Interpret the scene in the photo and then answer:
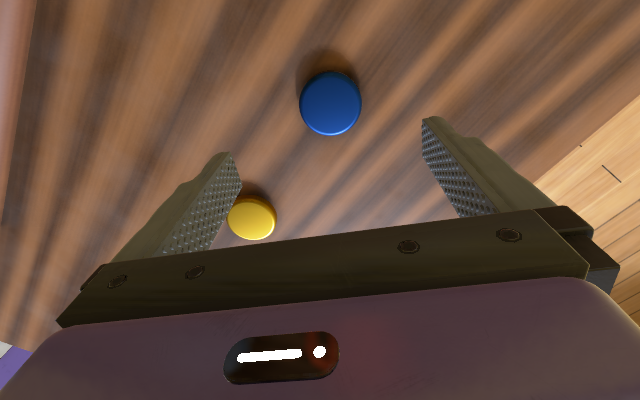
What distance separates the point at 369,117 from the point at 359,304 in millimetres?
229

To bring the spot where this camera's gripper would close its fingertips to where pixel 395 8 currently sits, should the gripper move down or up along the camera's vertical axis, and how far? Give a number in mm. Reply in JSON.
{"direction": "up", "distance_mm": 111}

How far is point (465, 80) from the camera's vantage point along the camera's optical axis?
0.811 ft

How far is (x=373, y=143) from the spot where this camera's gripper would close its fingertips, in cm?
10.6

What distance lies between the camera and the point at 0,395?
0.055 meters

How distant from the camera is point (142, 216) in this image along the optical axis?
328 millimetres

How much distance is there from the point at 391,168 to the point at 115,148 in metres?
0.257

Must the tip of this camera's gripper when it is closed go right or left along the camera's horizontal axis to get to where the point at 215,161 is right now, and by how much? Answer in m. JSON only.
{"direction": "left", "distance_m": 0.061}

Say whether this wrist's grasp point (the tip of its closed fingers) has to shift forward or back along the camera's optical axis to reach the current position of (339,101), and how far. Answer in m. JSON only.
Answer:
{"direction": "forward", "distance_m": 0.066}

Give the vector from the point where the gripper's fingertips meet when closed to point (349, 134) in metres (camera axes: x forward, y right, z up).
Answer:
(0.090, 0.022, 0.031)

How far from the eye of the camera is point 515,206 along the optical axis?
0.294ft

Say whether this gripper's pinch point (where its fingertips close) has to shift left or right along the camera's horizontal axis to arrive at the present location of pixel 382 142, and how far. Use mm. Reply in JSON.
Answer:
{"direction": "right", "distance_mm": 52}

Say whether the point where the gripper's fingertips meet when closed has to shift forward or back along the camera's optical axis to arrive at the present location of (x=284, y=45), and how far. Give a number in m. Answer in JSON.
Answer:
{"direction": "forward", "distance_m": 0.055}

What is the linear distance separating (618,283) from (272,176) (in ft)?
6.440

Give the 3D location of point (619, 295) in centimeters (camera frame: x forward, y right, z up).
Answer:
(154.4, 148.8, -47.4)

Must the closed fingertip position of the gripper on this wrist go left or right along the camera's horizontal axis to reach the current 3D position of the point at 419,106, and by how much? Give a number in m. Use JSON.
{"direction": "right", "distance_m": 0.079}

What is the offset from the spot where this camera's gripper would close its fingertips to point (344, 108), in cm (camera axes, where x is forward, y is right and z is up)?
(6.9, 1.6, 4.7)

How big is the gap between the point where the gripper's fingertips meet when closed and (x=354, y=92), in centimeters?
8.8

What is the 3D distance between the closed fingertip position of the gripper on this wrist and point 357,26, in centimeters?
11.5

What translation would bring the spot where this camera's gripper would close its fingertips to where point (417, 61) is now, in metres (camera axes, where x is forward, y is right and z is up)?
(0.058, 0.072, 0.081)
